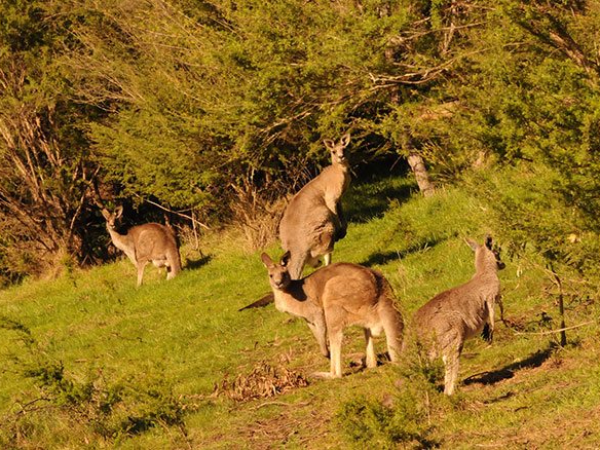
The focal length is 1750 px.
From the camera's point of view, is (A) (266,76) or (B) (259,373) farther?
(A) (266,76)

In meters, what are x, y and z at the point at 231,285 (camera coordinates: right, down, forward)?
(-1.39, 1.22, 35.50)

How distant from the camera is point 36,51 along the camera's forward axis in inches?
1863

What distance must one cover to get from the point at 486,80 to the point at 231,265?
54.2 ft

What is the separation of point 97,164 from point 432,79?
63.5ft

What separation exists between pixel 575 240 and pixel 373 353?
3.59 meters

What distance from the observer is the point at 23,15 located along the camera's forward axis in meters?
46.2

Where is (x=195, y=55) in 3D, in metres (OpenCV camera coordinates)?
(-2.27, -3.67, 38.03)

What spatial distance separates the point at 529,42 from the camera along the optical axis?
22.7m

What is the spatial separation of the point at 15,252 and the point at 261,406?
2947 centimetres

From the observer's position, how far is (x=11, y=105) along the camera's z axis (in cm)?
4574

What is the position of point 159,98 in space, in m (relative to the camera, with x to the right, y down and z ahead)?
(-3.27, -2.96, 40.84)

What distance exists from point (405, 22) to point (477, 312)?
40.1 ft

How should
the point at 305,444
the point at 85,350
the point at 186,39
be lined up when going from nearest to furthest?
the point at 305,444, the point at 85,350, the point at 186,39

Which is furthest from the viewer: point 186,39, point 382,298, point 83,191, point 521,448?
point 83,191

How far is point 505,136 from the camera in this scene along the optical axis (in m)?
16.9

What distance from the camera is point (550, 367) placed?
17614 millimetres

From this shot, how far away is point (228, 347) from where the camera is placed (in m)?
26.4

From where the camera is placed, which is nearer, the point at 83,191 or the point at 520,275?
the point at 520,275

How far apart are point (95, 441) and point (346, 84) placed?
13326mm

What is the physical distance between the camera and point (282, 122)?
111 ft

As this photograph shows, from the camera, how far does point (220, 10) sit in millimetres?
40747
